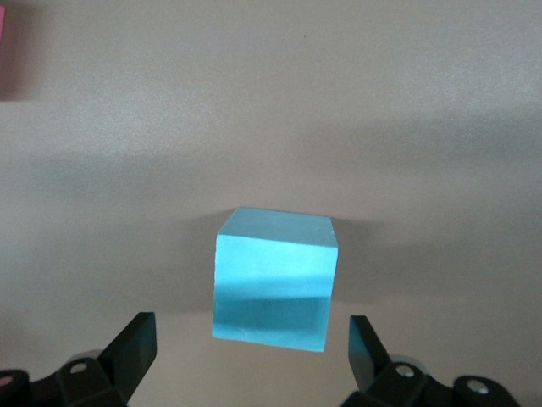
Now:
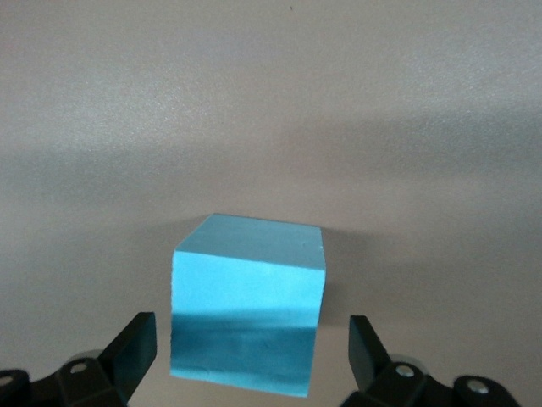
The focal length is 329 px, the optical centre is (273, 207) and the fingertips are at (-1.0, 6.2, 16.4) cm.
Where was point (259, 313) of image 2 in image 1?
[285, 283]
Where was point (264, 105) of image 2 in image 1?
[282, 115]
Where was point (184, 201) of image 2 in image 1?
[214, 197]
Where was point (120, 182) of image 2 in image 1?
[160, 182]
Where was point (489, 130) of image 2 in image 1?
[469, 134]
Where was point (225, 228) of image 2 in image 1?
[253, 218]
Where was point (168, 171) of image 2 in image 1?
[201, 172]
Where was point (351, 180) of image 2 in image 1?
[355, 177]
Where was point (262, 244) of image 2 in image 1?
[285, 230]
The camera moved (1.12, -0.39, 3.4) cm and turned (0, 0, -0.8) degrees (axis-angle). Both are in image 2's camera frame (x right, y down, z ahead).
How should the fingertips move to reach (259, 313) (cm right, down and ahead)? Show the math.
In image 1: (285, 283)
Lens distortion: small
Corrected for the turn = (285, 283) rotated by (0, 0, 0.8) degrees = (284, 283)
Shift in y = 283 − 313 = -30 px
Pixels from centre = 283 − 207 = 76 px
Depth = (focal length × move down − pixels from centre × move ahead) ÷ shift = (329 × (-0.39) − 76 × 3.4) ÷ (-30) = (-128.31 − 258.4) ÷ (-30) = -386.71 ÷ (-30) = 12.9 cm
Right of the camera = (x − centre x) × depth ÷ focal length = (259 − 273) × 12.9 ÷ 329 = -0.5 cm
Down from the camera = (y − centre y) × depth ÷ focal length = (313 − 207) × 12.9 ÷ 329 = 4.2 cm
Offset = (right, down, depth) − fingertips = (-0.5, 4.2, 12.9) − (-1.0, 6.2, 16.4) = (0.5, -2.0, -3.5) cm
Between the fingers? no
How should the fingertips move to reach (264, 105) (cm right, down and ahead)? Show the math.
In image 1: (282, 115)
Lens distortion: small
Corrected for the turn = (282, 115) rotated by (0, 0, 0.8) degrees = (283, 115)
Shift in x = 283 − 264 = 19 px
Pixels from centre = 283 − 273 = 10 px
Depth = (focal length × move right − pixels from centre × move ahead) ÷ shift = (329 × 1.12 − 10 × 3.4) ÷ 19 = (368.48 − 34) ÷ 19 = 334.48 ÷ 19 = 17.6 cm
Right of the camera = (x − centre x) × depth ÷ focal length = (264 − 273) × 17.6 ÷ 329 = -0.5 cm
Down from the camera = (y − centre y) × depth ÷ focal length = (105 − 207) × 17.6 ÷ 329 = -5.5 cm
Offset = (right, down, depth) − fingertips = (-0.5, -5.5, 17.6) − (-1.0, 6.2, 16.4) = (0.5, -11.7, 1.2) cm
Between the fingers? no
